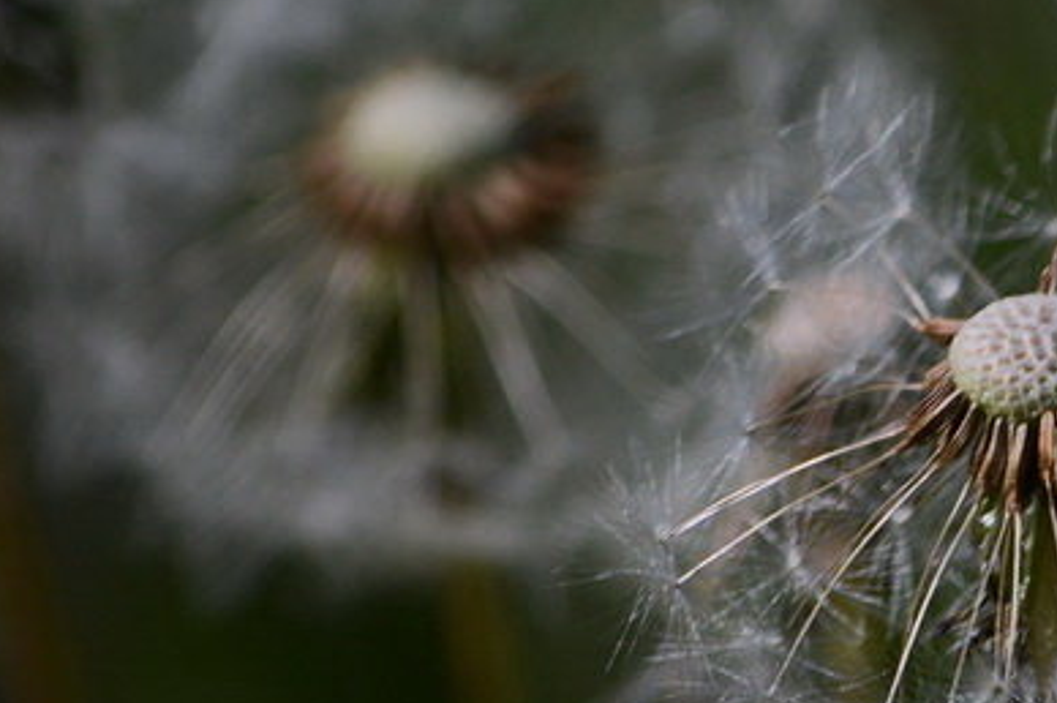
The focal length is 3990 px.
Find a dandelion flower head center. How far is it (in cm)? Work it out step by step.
Pixel: (450, 164)
Edges: (306, 167), (592, 159)
Size in the image = sqrt((592 - 306)^2 + (167 - 159)^2) = 286 px
True size: about 1.5 cm
Depth = focal length * true size / size in the image = 3990 * 1.5 / 286 = 20.9 cm
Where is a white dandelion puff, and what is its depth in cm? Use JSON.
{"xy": [396, 175], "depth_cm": 20.9}
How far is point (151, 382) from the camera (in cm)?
23.3
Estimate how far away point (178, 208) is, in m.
0.230
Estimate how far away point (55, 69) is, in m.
0.220
